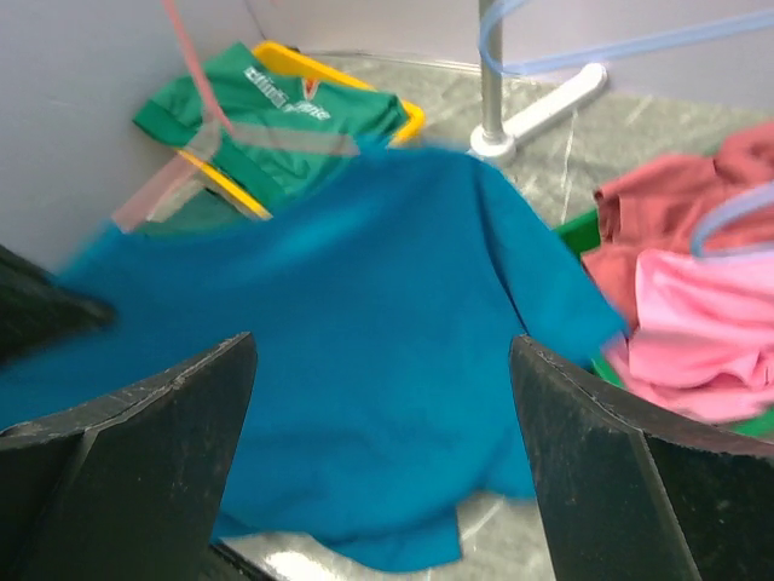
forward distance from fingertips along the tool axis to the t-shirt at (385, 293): 15 centimeters
